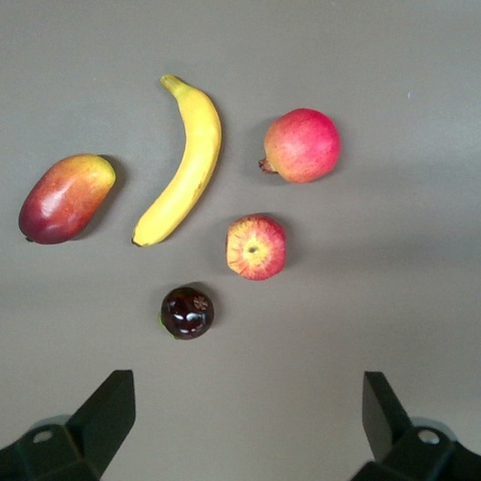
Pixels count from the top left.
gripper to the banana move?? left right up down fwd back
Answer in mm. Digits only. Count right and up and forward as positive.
-95, 85, 262
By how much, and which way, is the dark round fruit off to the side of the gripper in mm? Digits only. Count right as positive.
-84
